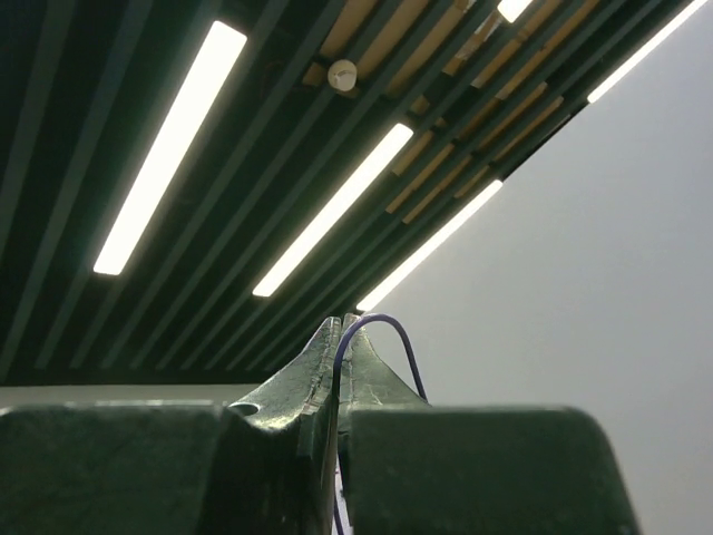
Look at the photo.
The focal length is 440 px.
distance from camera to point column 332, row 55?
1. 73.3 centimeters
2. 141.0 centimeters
2.
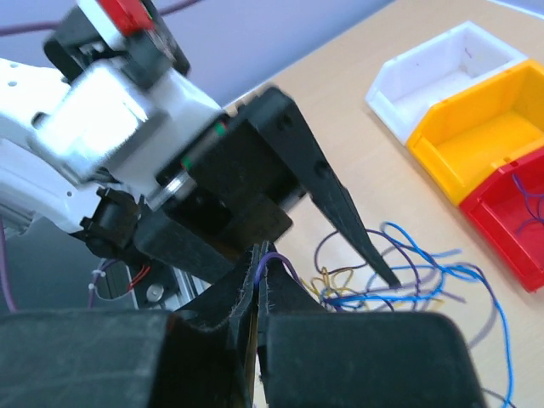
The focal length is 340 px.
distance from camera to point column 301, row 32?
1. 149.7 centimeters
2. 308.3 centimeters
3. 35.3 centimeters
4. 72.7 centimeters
4.
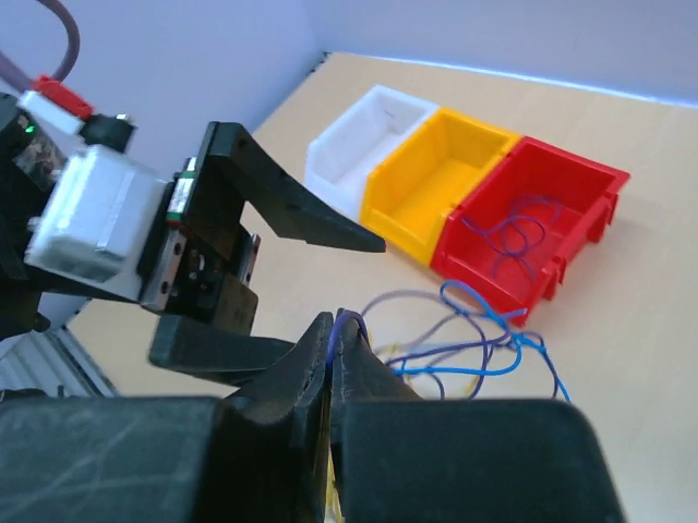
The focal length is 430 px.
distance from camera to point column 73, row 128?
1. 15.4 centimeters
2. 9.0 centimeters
1.
